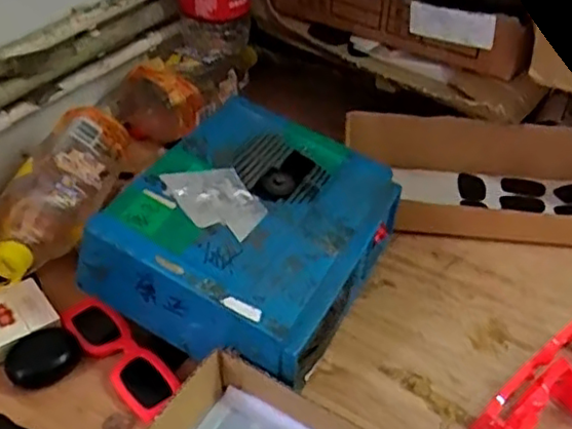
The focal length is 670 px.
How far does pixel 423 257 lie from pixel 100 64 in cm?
44.6

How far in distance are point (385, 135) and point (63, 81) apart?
370mm

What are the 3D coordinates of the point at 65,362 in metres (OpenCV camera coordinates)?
(-0.182, 0.123, 0.551)

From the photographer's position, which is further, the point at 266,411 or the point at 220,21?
the point at 220,21

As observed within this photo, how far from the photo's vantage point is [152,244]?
1.675ft

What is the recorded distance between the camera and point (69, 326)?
0.59m

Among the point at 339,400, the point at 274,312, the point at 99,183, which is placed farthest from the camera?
the point at 99,183

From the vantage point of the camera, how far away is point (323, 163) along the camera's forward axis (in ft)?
2.08

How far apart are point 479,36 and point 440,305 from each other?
0.33 metres

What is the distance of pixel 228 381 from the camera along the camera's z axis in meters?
0.52

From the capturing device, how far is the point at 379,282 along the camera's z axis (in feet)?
2.16

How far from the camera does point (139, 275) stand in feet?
1.67

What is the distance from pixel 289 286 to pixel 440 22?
434 millimetres

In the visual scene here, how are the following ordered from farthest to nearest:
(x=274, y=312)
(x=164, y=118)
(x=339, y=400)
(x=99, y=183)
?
(x=164, y=118), (x=99, y=183), (x=339, y=400), (x=274, y=312)

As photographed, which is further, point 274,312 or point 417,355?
point 417,355

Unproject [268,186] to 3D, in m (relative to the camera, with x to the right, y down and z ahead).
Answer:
(-0.016, -0.026, 0.617)

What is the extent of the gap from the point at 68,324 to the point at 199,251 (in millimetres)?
158

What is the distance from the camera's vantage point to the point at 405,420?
537 mm

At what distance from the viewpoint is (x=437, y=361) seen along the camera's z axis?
0.58 meters

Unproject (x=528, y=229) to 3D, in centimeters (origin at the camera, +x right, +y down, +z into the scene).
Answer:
(25.6, 1.6, 70.2)

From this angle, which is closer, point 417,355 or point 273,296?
point 273,296

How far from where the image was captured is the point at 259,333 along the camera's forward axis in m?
0.48

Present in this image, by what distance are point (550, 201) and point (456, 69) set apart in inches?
7.70
